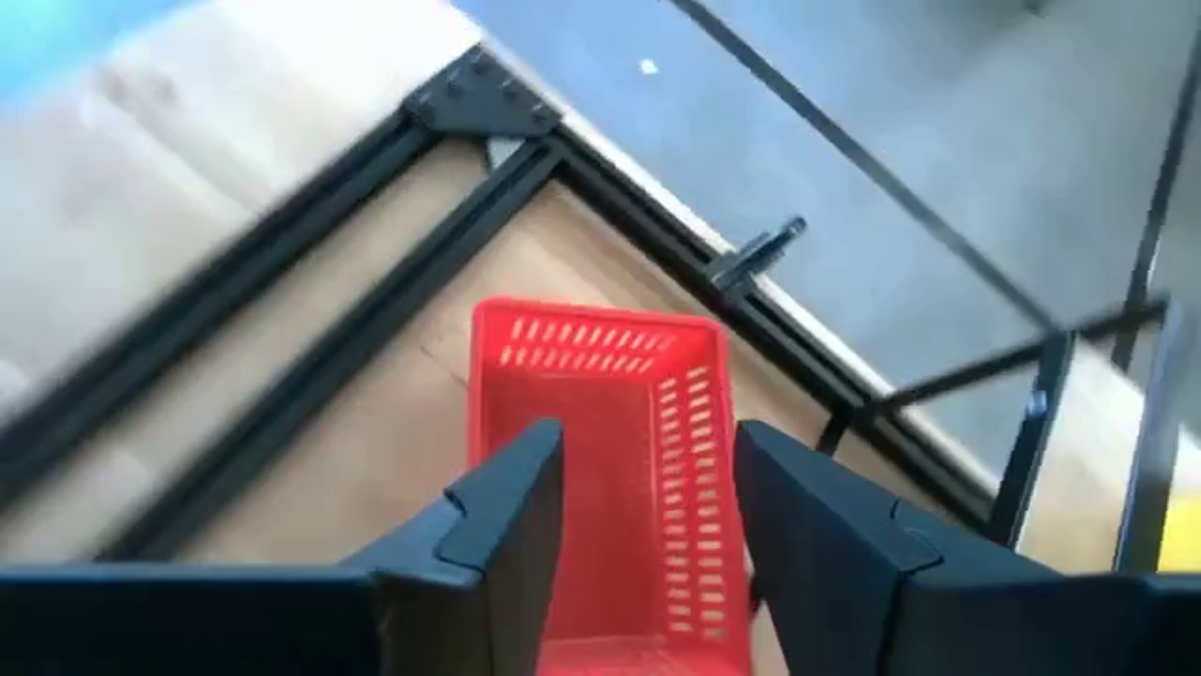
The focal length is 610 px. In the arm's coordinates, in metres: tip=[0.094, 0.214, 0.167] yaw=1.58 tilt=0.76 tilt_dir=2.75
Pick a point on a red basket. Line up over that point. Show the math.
Red basket: at (614, 372)
Where the gripper would land: (484, 512)
Offset right in the image: about 0.061 m
Offset up in the image: about 0.071 m
Image right, in the arm's axes = (cos(yaw), sin(yaw)) = (cos(1.58), sin(1.58)) = (-0.009, 1.000)
Image up, in the arm's axes = (-sin(yaw), cos(yaw)) = (-1.000, -0.009)
Move = offset right * image right + offset up * image up = 0.061 * (-0.009, 1.000) + 0.071 * (-1.000, -0.009) = (-0.072, 0.060) m
Target = tip + move = (0.094, 0.214) + (-0.072, 0.060) = (0.022, 0.274) m
Length of the move = sqrt((-0.072)^2 + 0.060^2) = 0.094 m
Lined up already (within 0.02 m)? 0.094 >= 0.02, so no
